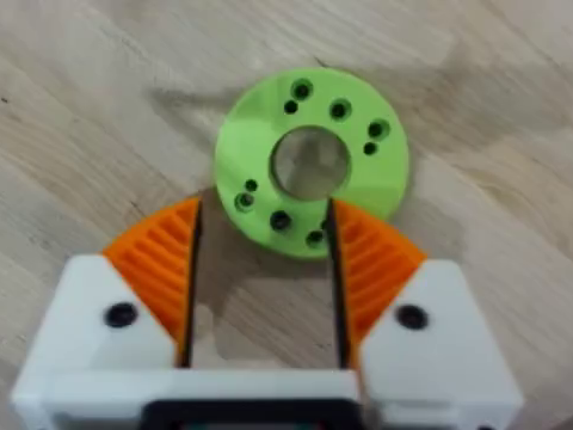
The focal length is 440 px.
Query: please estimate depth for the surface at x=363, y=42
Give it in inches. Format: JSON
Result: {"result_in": 8}
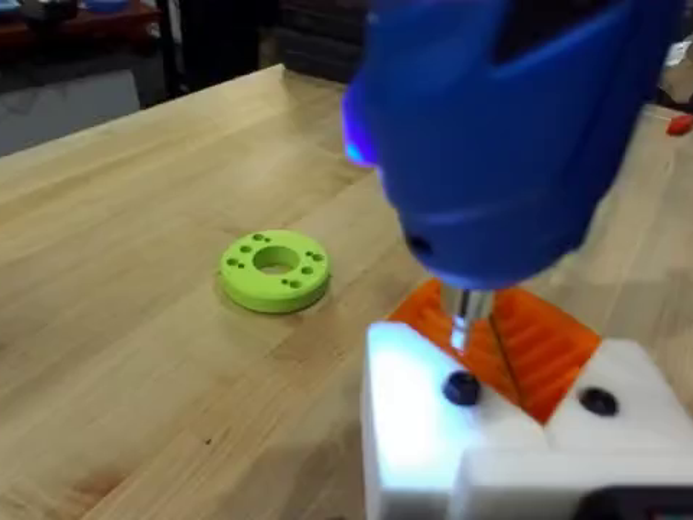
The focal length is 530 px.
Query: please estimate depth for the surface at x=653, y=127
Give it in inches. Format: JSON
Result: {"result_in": 31}
